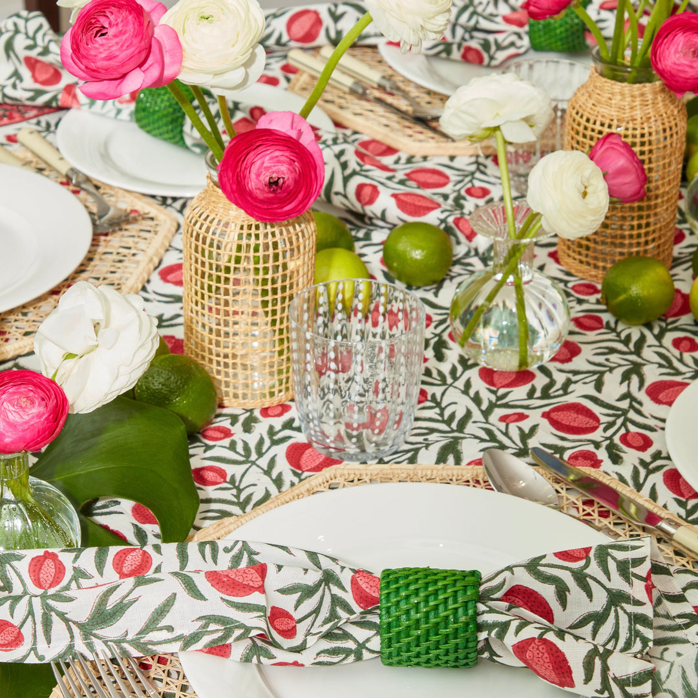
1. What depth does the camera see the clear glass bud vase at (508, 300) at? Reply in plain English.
The clear glass bud vase at (508, 300) lies at roughly 96.7 centimetres from the camera.
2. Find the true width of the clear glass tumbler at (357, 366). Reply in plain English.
From the image, the width of the clear glass tumbler at (357, 366) is estimated at 8.7 centimetres.
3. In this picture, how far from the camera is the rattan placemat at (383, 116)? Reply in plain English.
From the lens, the rattan placemat at (383, 116) is about 128.7 centimetres away.
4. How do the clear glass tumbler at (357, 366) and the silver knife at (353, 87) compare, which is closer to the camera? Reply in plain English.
Checking the clear glass tumbler at (357, 366) against the silver knife at (353, 87), the one with less depth is the clear glass tumbler.
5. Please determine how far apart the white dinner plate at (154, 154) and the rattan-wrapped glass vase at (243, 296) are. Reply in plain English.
From the white dinner plate at (154, 154) to the rattan-wrapped glass vase at (243, 296) it is 34.2 centimetres.
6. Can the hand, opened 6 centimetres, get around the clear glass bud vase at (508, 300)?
Nope
